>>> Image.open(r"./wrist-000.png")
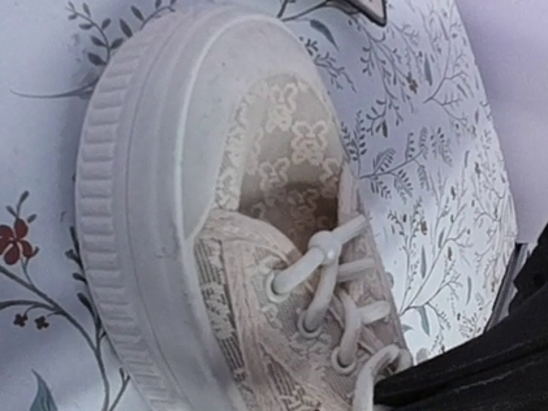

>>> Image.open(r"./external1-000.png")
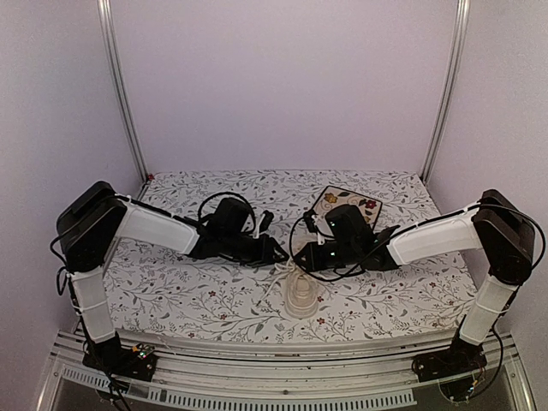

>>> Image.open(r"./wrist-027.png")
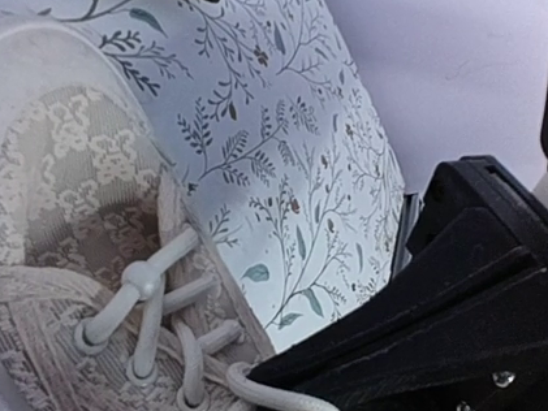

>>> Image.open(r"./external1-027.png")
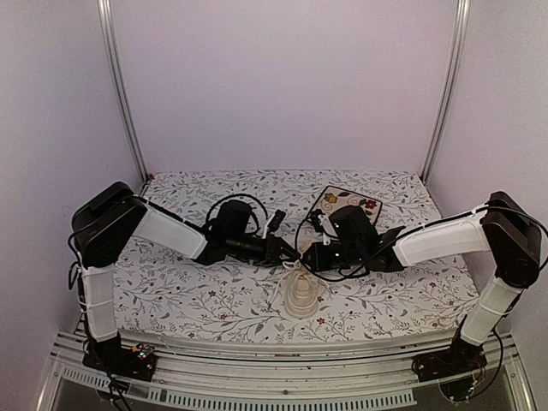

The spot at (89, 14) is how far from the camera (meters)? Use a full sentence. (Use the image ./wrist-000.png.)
The spot at (89, 14) appears at a camera distance of 0.137 m.

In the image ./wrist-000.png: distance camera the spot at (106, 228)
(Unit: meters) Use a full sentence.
The depth of the spot at (106, 228) is 0.114 m.

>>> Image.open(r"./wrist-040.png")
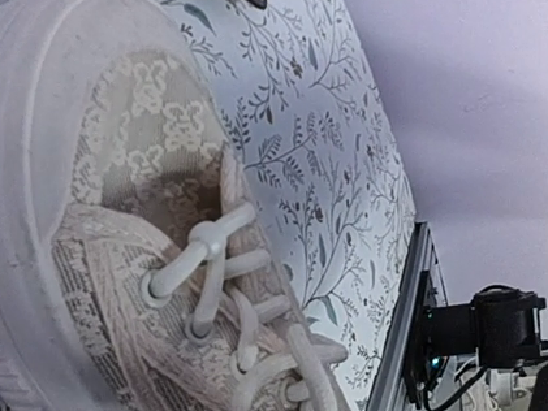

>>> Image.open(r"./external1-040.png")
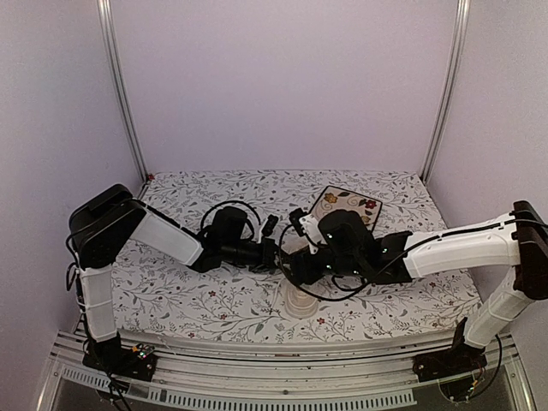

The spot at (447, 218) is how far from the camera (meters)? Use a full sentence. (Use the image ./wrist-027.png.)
The camera's distance to the spot at (447, 218) comes out to 0.138 m.

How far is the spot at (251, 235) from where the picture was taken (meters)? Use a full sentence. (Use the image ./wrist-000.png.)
From the look of it, the spot at (251, 235) is 0.114 m from the camera.

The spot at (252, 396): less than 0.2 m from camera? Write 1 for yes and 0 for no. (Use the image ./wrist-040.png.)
1

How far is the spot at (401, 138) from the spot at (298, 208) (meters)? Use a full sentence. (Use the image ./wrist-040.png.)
In the real scene, the spot at (401, 138) and the spot at (298, 208) are separated by 0.401 m, point to point.

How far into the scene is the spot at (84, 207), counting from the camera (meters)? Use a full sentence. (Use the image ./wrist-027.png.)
The z-distance from the camera to the spot at (84, 207) is 0.118 m.

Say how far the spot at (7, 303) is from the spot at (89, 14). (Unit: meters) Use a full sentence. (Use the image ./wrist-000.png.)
Measured point to point, the spot at (7, 303) and the spot at (89, 14) are 0.101 m apart.

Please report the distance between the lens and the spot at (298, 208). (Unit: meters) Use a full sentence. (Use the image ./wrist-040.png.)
The spot at (298, 208) lies at roughly 0.286 m from the camera.

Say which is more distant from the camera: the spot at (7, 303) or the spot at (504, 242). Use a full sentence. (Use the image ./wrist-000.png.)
Measured from the camera, the farther of the spot at (7, 303) and the spot at (504, 242) is the spot at (504, 242).

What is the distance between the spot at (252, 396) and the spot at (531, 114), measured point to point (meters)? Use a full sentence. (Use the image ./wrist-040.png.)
The distance separating the spot at (252, 396) and the spot at (531, 114) is roughly 0.610 m.

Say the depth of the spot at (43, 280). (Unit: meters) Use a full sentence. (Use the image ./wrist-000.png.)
The distance between the lens and the spot at (43, 280) is 0.117 m.

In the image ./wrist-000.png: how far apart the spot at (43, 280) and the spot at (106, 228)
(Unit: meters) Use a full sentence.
The distance from the spot at (43, 280) to the spot at (106, 228) is 0.027 m.

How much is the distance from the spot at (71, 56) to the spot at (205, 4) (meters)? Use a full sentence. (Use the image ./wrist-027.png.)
The distance separating the spot at (71, 56) and the spot at (205, 4) is roughly 0.190 m.

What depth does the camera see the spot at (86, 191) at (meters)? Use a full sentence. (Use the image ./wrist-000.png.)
The spot at (86, 191) is at a depth of 0.118 m.

